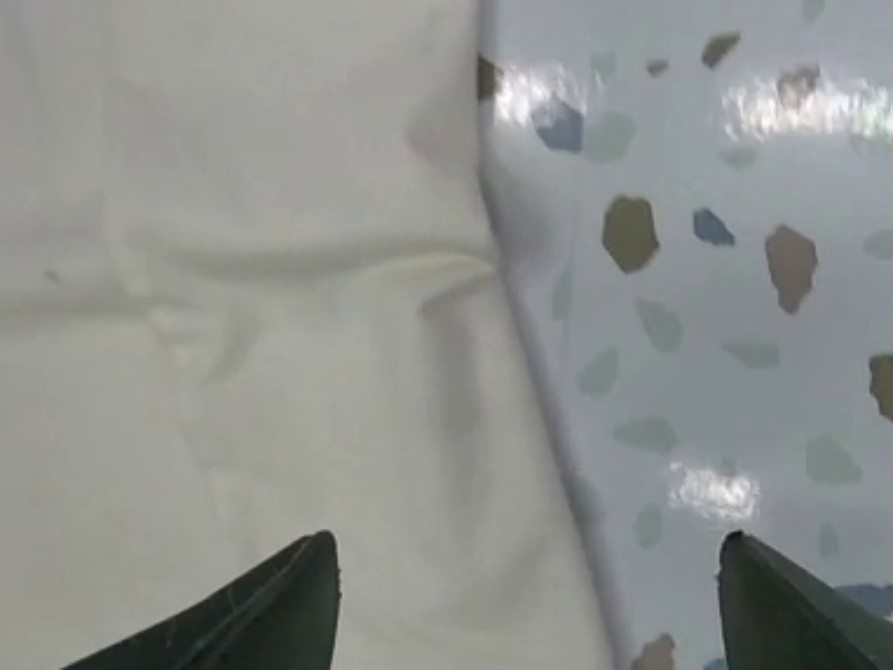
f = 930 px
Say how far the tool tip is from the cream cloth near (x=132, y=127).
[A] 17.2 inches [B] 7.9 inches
B
